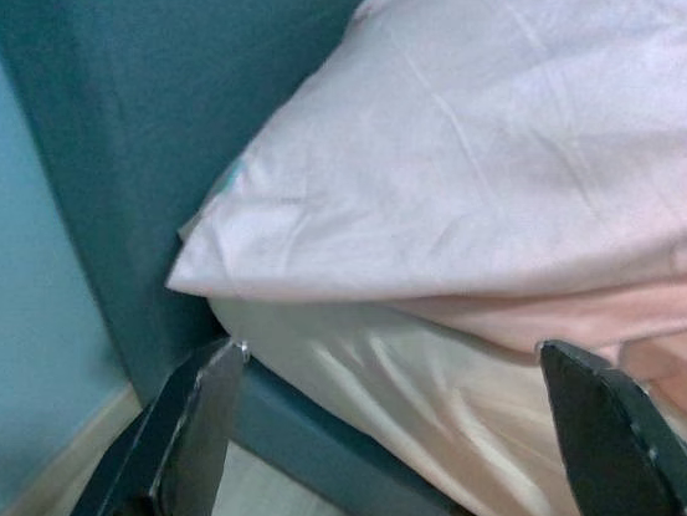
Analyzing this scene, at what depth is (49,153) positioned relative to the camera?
1.317 feet

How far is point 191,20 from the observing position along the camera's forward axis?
0.374 m

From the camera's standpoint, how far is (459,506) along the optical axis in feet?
1.337

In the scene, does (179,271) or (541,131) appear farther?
(179,271)

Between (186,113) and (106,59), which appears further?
(186,113)

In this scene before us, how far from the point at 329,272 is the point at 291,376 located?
0.515 ft

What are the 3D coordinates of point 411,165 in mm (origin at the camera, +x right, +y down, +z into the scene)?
(34, -46, 255)

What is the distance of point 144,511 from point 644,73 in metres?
0.298

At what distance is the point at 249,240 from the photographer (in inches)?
12.41

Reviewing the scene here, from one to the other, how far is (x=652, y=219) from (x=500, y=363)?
105 millimetres

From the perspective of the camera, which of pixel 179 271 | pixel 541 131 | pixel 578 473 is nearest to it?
pixel 578 473

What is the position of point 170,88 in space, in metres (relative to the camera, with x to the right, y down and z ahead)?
(-0.131, -0.128, 0.386)

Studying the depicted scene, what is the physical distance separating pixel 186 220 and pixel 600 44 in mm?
356

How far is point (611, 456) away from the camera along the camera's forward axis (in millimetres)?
79

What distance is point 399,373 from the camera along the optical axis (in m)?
0.306

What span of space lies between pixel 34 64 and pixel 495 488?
0.422 m

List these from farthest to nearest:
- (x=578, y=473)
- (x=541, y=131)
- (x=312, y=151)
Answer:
(x=312, y=151) → (x=541, y=131) → (x=578, y=473)

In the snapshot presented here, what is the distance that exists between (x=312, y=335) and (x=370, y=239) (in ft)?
0.367

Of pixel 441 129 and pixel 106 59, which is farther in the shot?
pixel 106 59

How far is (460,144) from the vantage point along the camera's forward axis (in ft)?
0.798

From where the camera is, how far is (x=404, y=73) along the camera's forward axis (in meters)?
0.267

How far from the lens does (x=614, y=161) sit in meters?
0.224

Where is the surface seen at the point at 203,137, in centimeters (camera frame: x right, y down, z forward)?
(-12.2, -10.4, 44.0)
